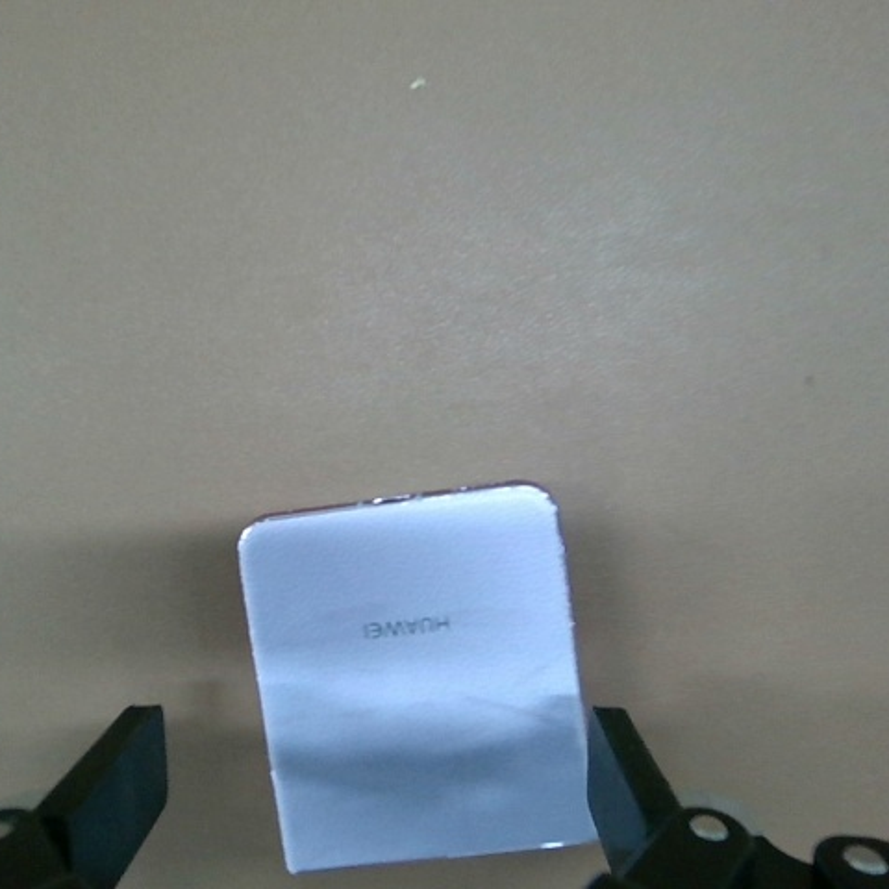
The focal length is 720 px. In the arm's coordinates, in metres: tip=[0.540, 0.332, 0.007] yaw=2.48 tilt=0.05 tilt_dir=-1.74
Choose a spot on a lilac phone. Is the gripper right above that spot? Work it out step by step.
Lilac phone: at (413, 676)
Spot straight below the gripper: (377, 724)
Offset right in the picture ≈ 0.009 m
Offset up in the picture ≈ 0.011 m
Picture right, in the arm's axes = (cos(yaw), sin(yaw)) = (cos(2.48), sin(2.48)) = (-0.789, 0.614)
Picture up, in the arm's axes = (-sin(yaw), cos(yaw)) = (-0.614, -0.789)
Move = offset right · picture right + offset up · picture up = 0.009 · (-0.789, 0.614) + 0.011 · (-0.614, -0.789) = (-0.014, -0.003) m
New position = tip + move = (0.540, 0.332) + (-0.014, -0.003) = (0.526, 0.329) m
Distance to move = √((-0.014)² + (-0.003)²) = 0.014 m
Lined up (within 0.02 m)? 0.014 < 0.02, so yes
